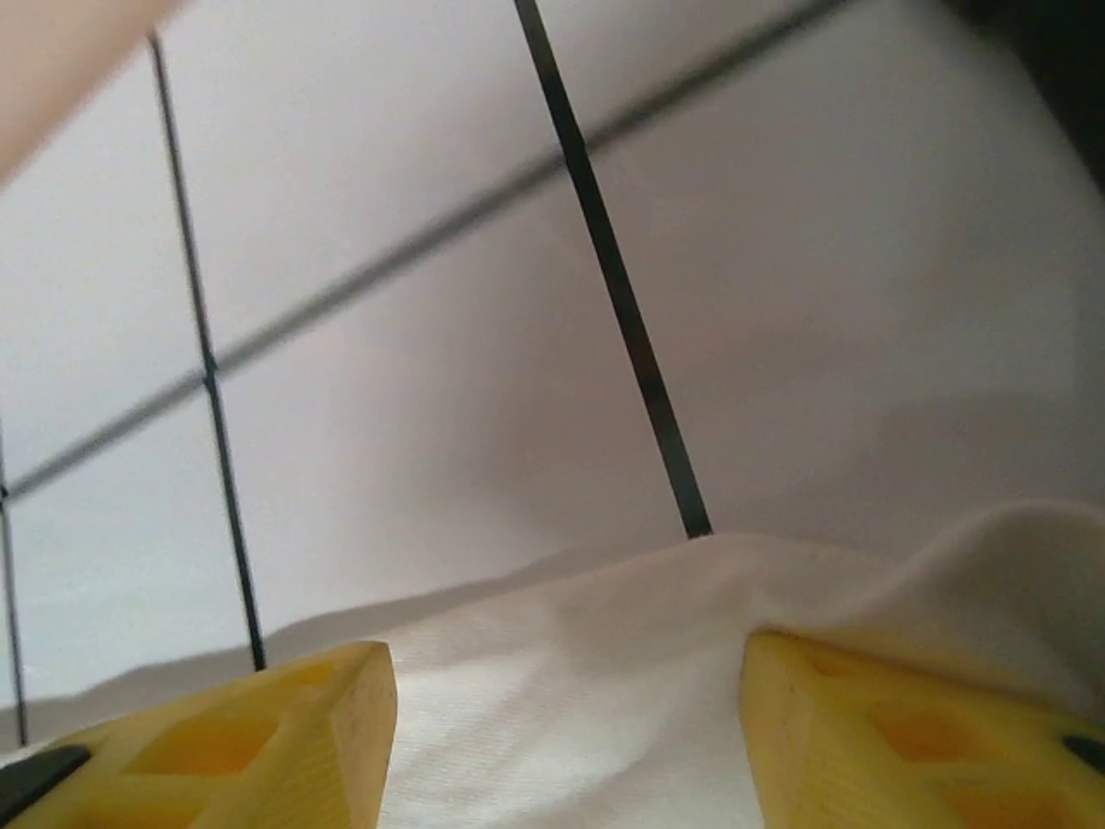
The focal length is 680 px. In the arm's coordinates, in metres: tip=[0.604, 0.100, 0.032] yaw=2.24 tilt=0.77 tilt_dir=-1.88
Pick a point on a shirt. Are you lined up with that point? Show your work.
Shirt: at (570, 691)
Spot straight below the gripper: (610, 656)
Offset right in the picture: about -0.007 m
Offset up in the picture: about -0.006 m
Picture right, in the arm's axes = (cos(yaw), sin(yaw)) = (cos(2.24), sin(2.24)) = (-0.620, 0.784)
Picture up, in the arm's axes = (-sin(yaw), cos(yaw)) = (-0.784, -0.620)
Move = offset right * picture right + offset up * picture up = -0.007 * (-0.620, 0.784) + (-0.006) * (-0.784, -0.620) = (0.009, -0.002) m
Goal = tip + move = (0.604, 0.100) + (0.009, -0.002) = (0.613, 0.098) m
Distance to move = sqrt(0.009^2 + (-0.002)^2) = 0.009 m
Lined up (within 0.02 m)? 0.009 < 0.02, so yes
